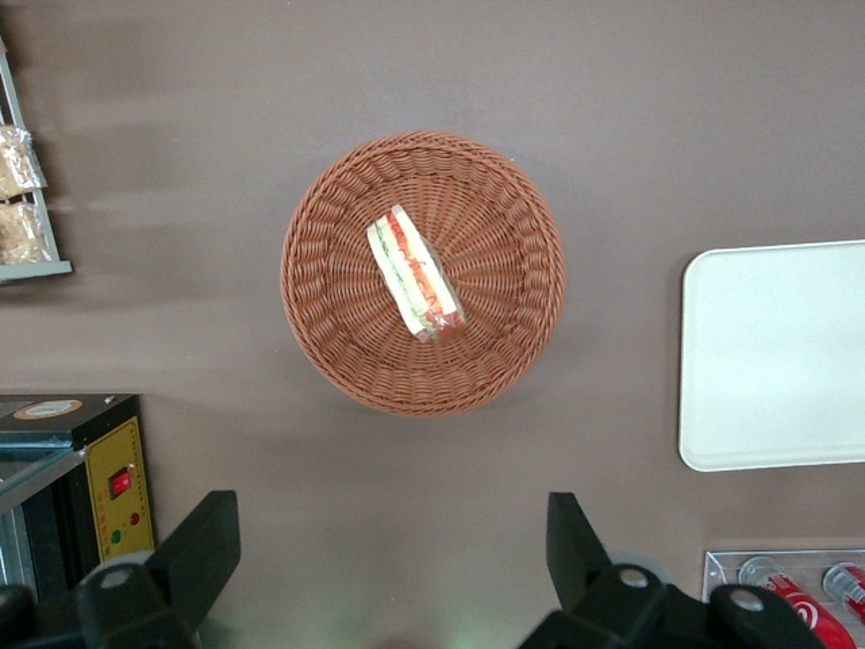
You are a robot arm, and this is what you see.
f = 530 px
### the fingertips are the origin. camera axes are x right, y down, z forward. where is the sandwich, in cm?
-0.7, -10.4, 32.9

